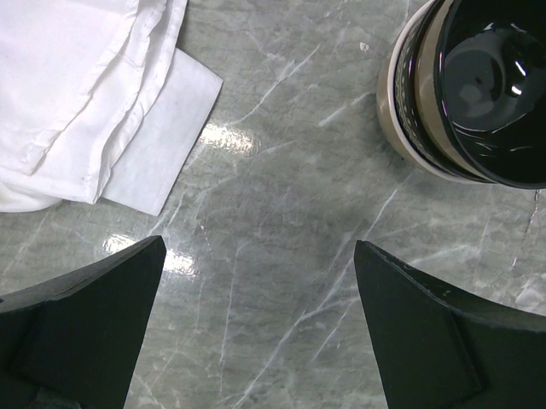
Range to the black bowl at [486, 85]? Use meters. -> About 0.191 meters.
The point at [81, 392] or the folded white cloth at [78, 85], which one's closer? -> The point at [81, 392] is in front.
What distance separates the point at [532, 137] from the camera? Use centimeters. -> Looks like 18.7 centimeters.
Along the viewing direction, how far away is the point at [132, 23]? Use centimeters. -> Depth: 19.6 centimeters.
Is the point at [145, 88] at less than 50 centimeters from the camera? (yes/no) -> yes
